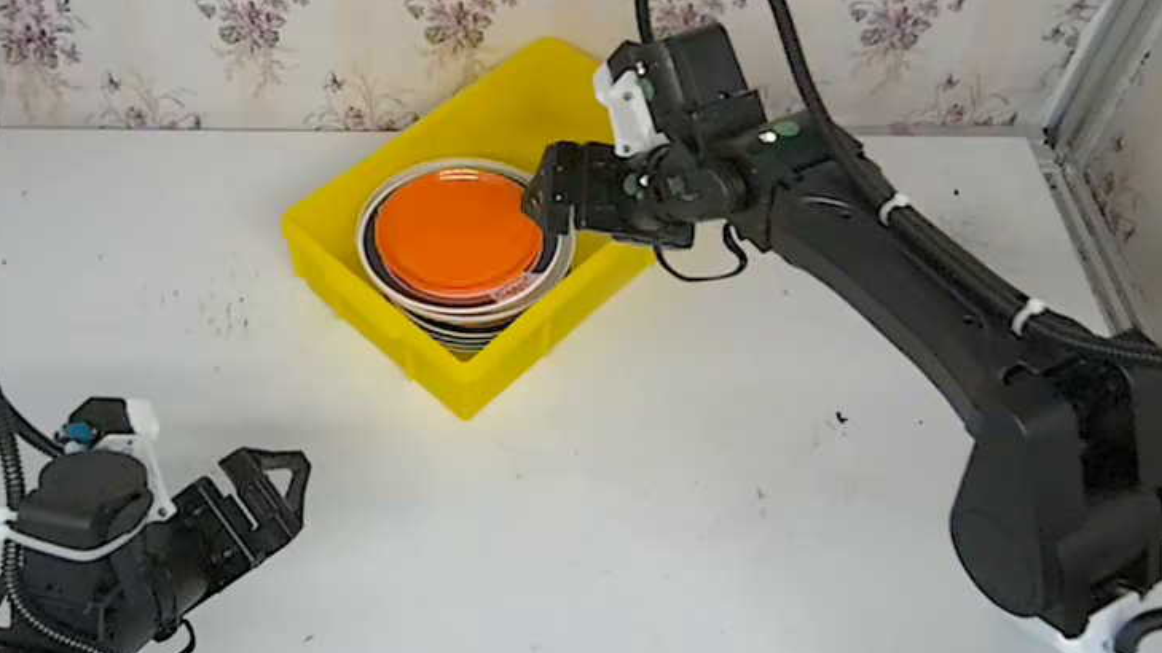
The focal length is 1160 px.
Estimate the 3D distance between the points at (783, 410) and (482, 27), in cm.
48.9
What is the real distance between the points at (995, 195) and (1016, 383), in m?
0.736
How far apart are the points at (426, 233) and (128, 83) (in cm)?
41.2
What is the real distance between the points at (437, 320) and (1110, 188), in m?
0.750
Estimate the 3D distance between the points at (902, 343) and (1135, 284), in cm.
71.8
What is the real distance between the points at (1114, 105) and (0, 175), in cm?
117.5
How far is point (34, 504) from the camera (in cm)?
60.2
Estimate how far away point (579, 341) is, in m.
1.081
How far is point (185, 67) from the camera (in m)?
1.218
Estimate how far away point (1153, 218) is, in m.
1.168
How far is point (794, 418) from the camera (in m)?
1.018
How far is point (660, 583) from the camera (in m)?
0.917
